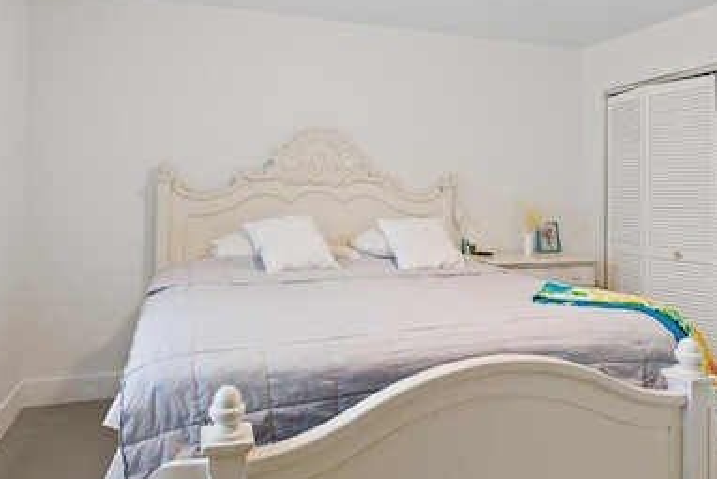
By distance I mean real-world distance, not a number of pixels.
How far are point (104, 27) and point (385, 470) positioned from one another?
293 centimetres

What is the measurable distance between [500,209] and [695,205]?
1.27 metres

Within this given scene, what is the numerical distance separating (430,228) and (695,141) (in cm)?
174

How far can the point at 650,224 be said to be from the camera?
12.1ft

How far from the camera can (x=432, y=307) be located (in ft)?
6.93

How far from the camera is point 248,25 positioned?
338 centimetres

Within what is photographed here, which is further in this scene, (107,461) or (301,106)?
(301,106)

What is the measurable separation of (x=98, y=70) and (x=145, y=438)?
250 cm

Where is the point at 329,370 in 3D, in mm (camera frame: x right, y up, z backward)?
(-76, -347, -1522)

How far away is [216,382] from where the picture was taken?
1.44 metres

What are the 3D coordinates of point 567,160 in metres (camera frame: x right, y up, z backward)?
(1.67, 0.64, -4.25)

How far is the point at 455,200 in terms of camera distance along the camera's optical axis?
390 cm

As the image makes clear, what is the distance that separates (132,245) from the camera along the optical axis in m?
3.30

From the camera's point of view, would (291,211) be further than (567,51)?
No

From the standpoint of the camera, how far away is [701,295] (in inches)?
133

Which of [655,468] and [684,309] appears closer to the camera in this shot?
[655,468]

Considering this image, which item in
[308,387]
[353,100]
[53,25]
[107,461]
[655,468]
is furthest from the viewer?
[353,100]

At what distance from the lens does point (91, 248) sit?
10.6 feet

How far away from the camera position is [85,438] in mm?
2758

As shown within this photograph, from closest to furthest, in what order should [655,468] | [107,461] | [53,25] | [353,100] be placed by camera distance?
[655,468]
[107,461]
[53,25]
[353,100]

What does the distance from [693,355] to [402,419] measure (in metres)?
1.00

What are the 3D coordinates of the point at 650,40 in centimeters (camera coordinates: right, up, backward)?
(199, 136, -354)

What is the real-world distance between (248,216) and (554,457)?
7.44 ft
